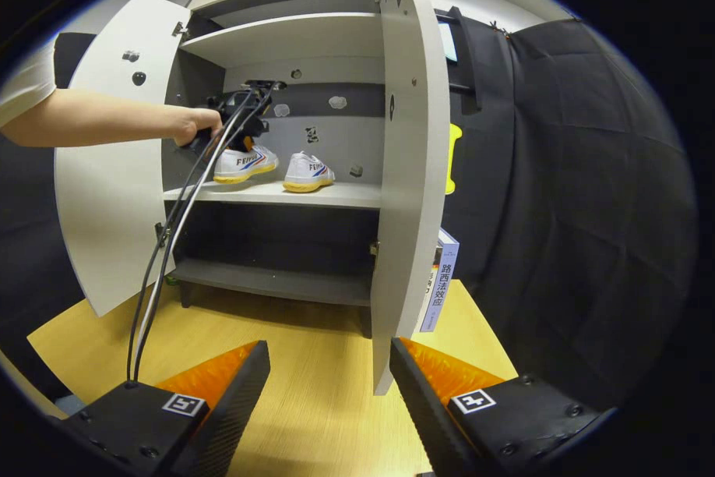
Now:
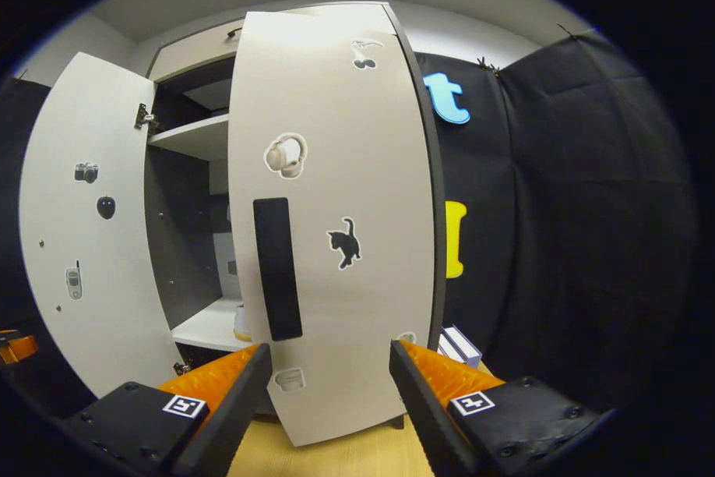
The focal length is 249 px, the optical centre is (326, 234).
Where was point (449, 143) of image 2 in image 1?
[454, 78]
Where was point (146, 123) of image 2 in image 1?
[181, 33]
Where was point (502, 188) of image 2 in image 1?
[501, 123]
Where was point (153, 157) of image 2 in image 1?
[181, 56]
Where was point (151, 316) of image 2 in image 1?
[150, 170]
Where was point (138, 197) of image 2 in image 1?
[164, 76]
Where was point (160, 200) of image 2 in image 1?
[180, 86]
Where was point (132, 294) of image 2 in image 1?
[140, 147]
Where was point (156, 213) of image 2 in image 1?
[175, 94]
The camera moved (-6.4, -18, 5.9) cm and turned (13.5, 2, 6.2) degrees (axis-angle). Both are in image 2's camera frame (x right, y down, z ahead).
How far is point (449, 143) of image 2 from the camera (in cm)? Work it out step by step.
Match in image 1: (454, 78)
Lens distortion: too large to triangulate
Estimated depth ≈ 74.7 cm
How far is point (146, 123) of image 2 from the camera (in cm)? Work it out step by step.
Match in image 1: (181, 33)
Lens distortion: too large to triangulate
Estimated depth ≈ 33.9 cm
